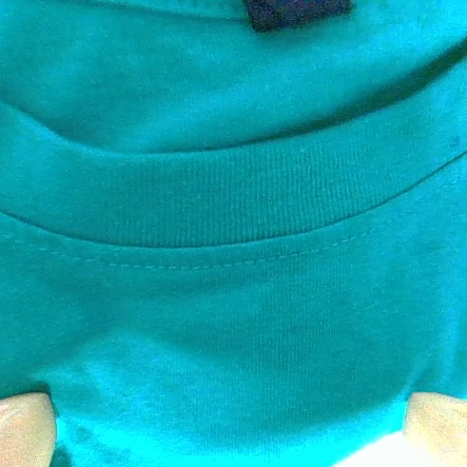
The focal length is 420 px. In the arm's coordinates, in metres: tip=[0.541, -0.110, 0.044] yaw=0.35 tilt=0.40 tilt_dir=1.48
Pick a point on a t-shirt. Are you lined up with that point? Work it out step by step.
T-shirt: at (189, 224)
Where the gripper would land: (226, 404)
Gap right in the picture ≈ -0.008 m
Gap up in the picture ≈ 0.042 m
Picture right, in the arm's axes = (cos(yaw), sin(yaw)) = (cos(0.35), sin(0.35)) = (0.939, 0.343)
Picture up, in the arm's axes = (-sin(yaw), cos(yaw)) = (-0.343, 0.939)
Move = gap right × picture right + gap up × picture up = -0.008 × (0.939, 0.343) + 0.042 × (-0.343, 0.939) = (-0.022, 0.037) m
Target = tip + move = (0.541, -0.110) + (-0.022, 0.037) = (0.519, -0.073) m
Length of the move = √((-0.022)² + 0.037²) = 0.043 m
Lined up (within 0.02 m)? 0.043 ≥ 0.02, so no
